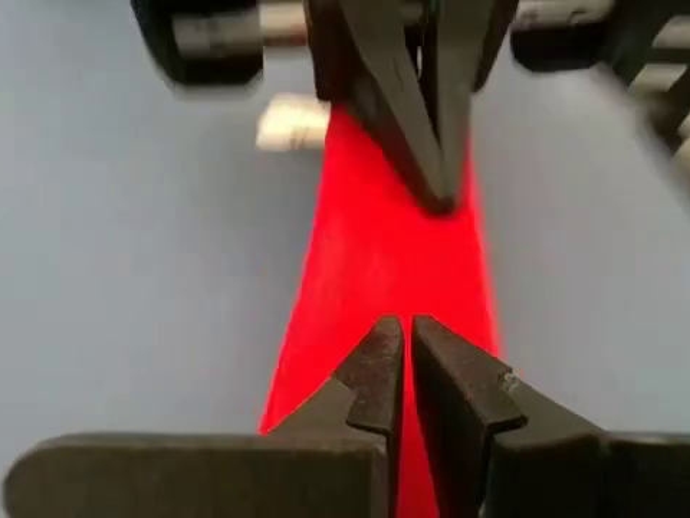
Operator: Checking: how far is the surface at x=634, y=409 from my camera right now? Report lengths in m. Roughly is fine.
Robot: 0.13
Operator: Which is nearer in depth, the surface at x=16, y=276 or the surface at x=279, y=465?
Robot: surface at x=279, y=465
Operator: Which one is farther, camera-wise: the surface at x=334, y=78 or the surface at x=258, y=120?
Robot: surface at x=258, y=120
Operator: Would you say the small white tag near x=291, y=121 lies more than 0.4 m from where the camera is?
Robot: no
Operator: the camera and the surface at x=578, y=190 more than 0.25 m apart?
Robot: no
